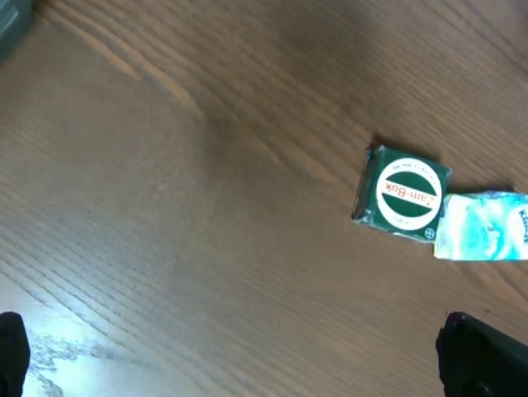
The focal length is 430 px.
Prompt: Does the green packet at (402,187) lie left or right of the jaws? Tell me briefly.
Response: From what I can see, right.

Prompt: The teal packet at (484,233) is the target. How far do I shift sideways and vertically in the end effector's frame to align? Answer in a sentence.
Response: The gripper should go 20.0 cm to the right and 10.6 cm down.

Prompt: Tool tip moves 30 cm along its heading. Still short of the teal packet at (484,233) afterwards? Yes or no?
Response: no

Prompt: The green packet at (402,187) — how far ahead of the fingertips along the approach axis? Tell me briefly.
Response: Around 22.7 cm to go.

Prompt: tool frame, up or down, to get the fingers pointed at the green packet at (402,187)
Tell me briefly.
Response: Go down.

